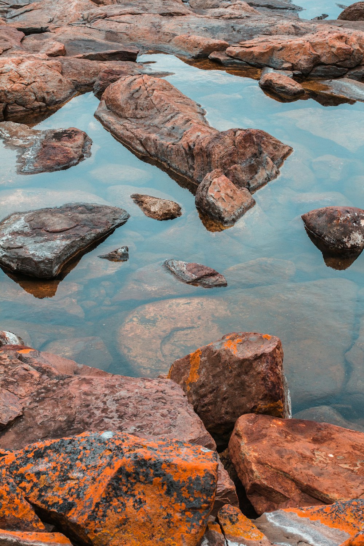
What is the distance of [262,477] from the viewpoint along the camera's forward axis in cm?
309

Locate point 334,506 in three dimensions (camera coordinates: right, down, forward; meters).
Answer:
(0.76, 1.17, 2.45)

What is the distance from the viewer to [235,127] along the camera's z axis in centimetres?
896

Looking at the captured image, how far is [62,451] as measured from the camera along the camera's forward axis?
2188 millimetres

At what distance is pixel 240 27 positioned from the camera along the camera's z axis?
1333 centimetres

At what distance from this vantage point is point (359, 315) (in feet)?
17.0

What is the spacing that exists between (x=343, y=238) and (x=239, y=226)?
1369mm

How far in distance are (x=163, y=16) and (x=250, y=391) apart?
524 inches

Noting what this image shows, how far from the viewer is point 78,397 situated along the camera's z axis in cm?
317

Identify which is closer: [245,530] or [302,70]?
[245,530]

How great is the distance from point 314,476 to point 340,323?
7.72 ft

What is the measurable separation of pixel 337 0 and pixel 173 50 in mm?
8693

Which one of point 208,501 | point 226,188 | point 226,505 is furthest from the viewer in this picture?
point 226,188

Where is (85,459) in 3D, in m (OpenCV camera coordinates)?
(-0.42, 0.81, 2.12)

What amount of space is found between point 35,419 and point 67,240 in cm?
342

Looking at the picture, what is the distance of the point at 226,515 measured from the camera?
2350 mm

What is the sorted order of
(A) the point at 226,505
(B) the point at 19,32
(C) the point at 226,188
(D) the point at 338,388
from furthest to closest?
(B) the point at 19,32, (C) the point at 226,188, (D) the point at 338,388, (A) the point at 226,505

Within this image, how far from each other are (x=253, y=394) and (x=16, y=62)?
9178 mm

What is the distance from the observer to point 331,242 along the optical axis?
6203 mm

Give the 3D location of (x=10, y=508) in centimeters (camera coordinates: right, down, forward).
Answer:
(-71, 97, 202)

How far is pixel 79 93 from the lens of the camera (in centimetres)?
1083

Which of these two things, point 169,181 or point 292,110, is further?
point 292,110

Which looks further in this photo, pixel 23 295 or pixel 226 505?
pixel 23 295
